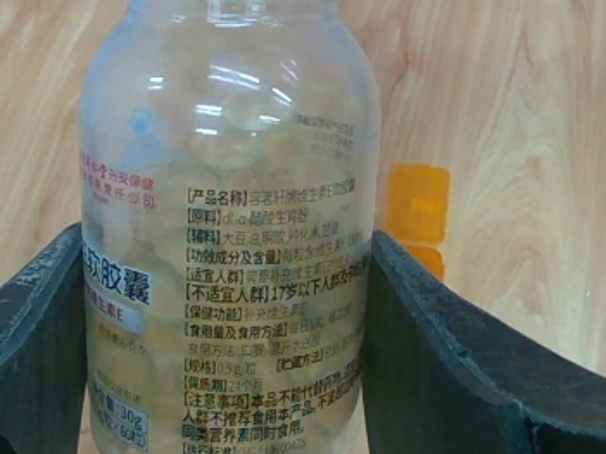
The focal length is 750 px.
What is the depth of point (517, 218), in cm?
37.4
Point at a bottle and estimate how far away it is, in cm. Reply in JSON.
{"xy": [227, 113], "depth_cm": 10.1}
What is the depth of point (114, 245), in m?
0.111
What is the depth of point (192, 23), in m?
0.103
